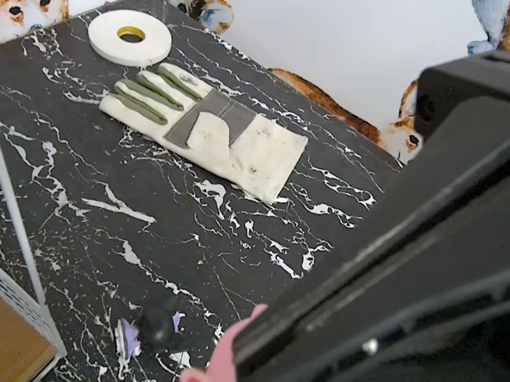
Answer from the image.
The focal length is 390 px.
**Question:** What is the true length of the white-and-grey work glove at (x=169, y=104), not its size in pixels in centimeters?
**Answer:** 25

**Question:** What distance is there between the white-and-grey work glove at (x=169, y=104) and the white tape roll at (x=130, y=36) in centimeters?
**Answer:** 16

